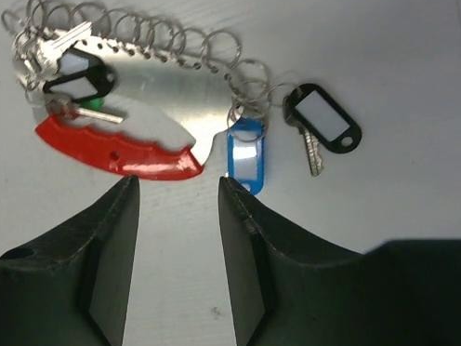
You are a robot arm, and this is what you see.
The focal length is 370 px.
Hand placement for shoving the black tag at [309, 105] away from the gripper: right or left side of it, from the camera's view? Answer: Left.
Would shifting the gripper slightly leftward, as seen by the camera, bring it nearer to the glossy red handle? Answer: Yes.
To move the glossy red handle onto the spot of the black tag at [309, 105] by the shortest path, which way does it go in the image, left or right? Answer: Right.
